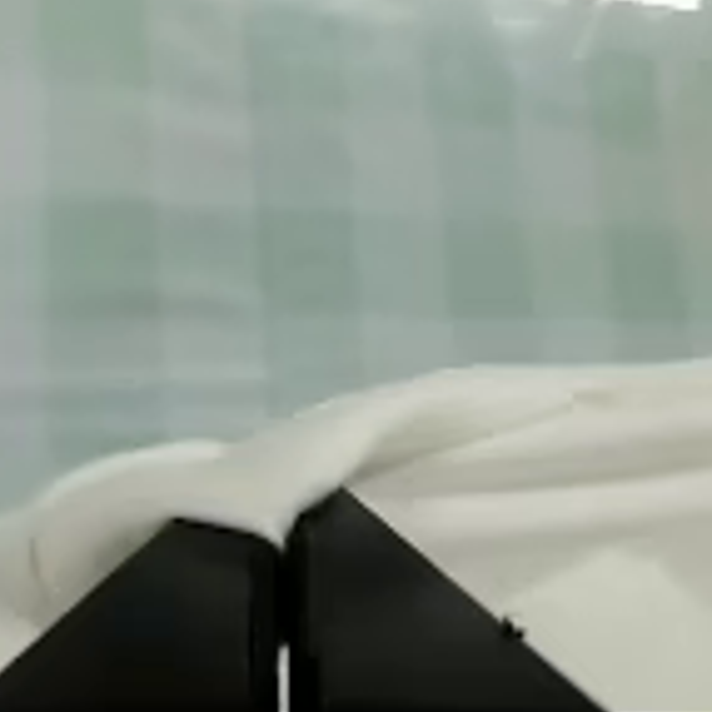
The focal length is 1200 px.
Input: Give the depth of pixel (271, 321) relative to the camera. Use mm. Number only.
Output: 421
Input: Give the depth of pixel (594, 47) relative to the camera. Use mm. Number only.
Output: 505
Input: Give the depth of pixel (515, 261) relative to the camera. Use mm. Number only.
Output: 468
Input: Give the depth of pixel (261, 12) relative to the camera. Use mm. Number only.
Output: 442
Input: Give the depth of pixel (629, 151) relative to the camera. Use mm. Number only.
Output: 503
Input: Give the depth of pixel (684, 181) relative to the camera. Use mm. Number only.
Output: 512
